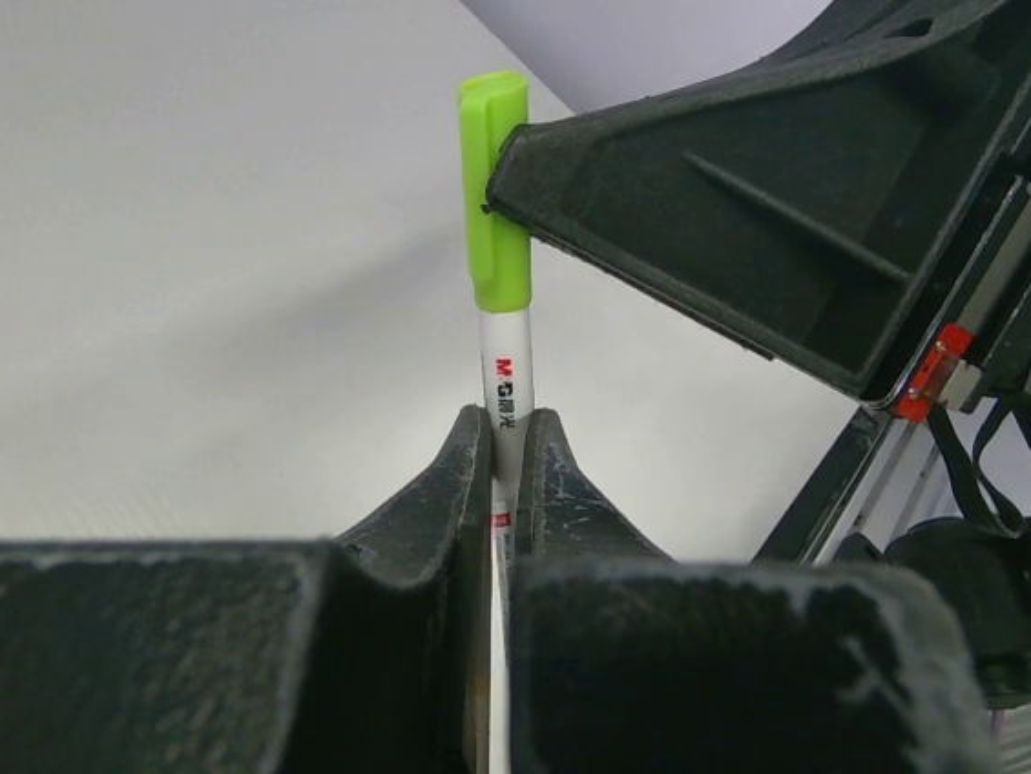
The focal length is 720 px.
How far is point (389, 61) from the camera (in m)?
0.624
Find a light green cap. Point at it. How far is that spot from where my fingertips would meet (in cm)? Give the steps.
Where the fingertips would meet: pixel (553, 431), depth ≈ 14.9 cm
Light green cap: pixel (495, 99), depth ≈ 12.2 cm
Forward = object depth - fingertip depth = 12.2 - 14.9 = -2.7 cm
Right of the fingertips ≈ -1.0 cm
Down from the fingertips ≈ -6.0 cm
Straight-line distance = √(forward² + right² + down²) = √((-2.7)² + (-1.0)² + (-6.0)²) = 6.7 cm
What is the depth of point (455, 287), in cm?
50.0
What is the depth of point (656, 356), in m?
0.552
